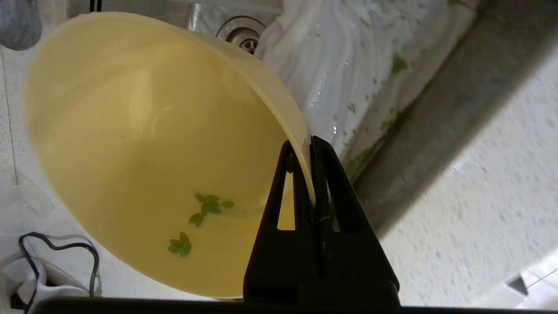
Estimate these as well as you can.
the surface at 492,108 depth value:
19.0 cm.
